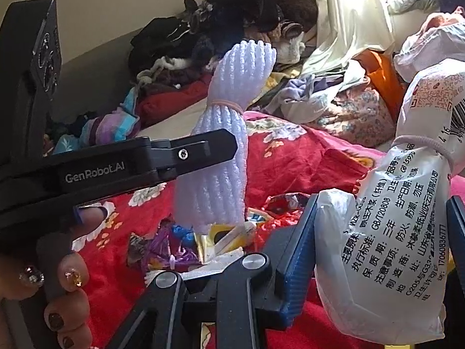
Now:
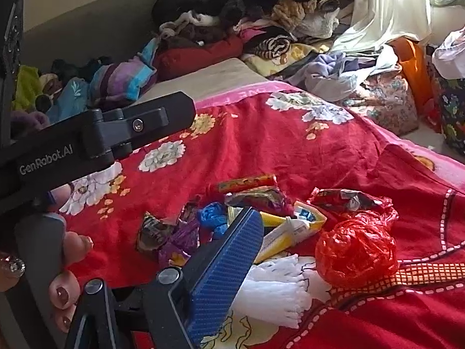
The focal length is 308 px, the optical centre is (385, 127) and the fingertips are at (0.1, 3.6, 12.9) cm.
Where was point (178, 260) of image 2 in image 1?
[155, 263]
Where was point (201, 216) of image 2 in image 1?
[173, 229]
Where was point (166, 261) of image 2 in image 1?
[146, 267]
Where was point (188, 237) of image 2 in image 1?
[161, 245]
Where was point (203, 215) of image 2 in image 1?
[175, 228]
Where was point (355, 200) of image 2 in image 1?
[294, 200]
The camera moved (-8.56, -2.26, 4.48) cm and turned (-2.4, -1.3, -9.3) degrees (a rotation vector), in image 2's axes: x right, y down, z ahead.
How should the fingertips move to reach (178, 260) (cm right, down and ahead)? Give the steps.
Match in image 1: (155, 263)
Lens distortion: noticeable, but triangulation still works here
Corrected for the turn = (155, 263) rotated by (2.4, 1.3, 9.3) degrees = (152, 209)
Disparity in y = 209 - 260 = -51 px
Pixels from centre = 209 - 127 = 82 px
Depth = (focal length × move down - pixels from centre × move ahead) / disparity = (308 × (-2.26) - 82 × 4.48) / (-51) = (-696.08 - 367.36) / (-51) = -1063.44 / (-51) = 20.9 cm
Right of the camera ≈ -18.6 cm
Down from the camera ≈ 11.9 cm
Offset = (right, down, depth) - fingertips = (-18.6, 11.9, 20.9) - (0.1, 3.6, 12.9) = (-18.7, 8.3, 8.0) cm
Between the fingers? no
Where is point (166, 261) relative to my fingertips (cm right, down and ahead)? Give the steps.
Match in image 1: (146, 267)
Lens distortion: noticeable, but triangulation still works here
Corrected for the turn = (146, 267) rotated by (2.4, 1.3, 9.3) degrees = (143, 211)
Disparity in y = 211 - 261 = -50 px
Pixels from centre = 211 - 127 = 84 px
Depth = (focal length × move down - pixels from centre × move ahead) / disparity = (308 × (-2.26) - 84 × 4.48) / (-50) = (-696.08 - 376.32) / (-50) = -1072.4 / (-50) = 21.4 cm
Right of the camera ≈ -20.7 cm
Down from the camera ≈ 12.7 cm
Offset = (right, down, depth) - fingertips = (-20.7, 12.7, 21.4) - (0.1, 3.6, 12.9) = (-20.8, 9.1, 8.5) cm
Between the fingers? no
